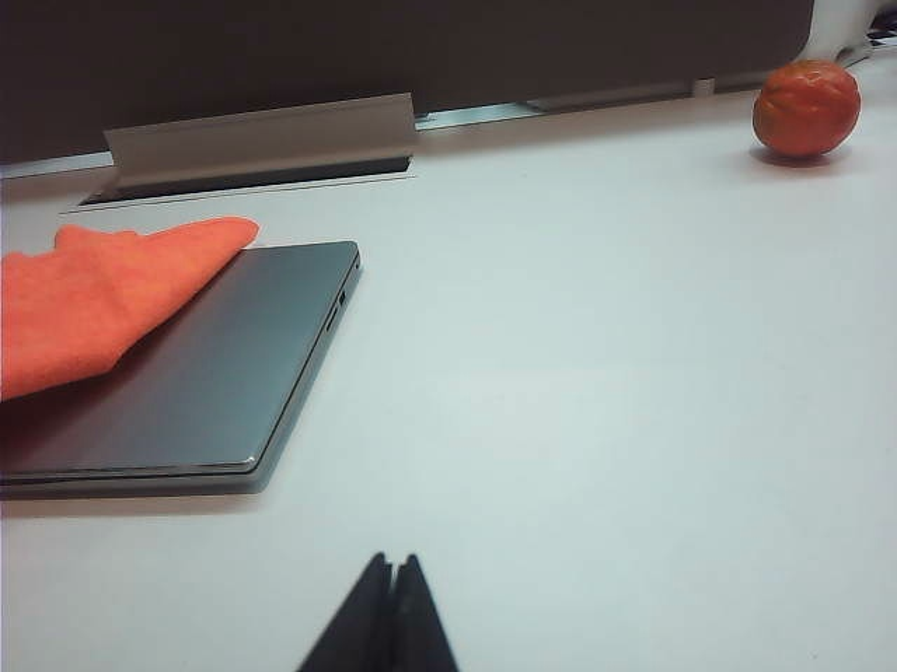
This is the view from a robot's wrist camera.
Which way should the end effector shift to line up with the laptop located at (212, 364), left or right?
left
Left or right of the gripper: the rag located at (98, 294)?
left
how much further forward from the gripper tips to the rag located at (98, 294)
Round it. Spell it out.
twenty-eight centimetres
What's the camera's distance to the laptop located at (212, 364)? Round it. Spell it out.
thirty-seven centimetres
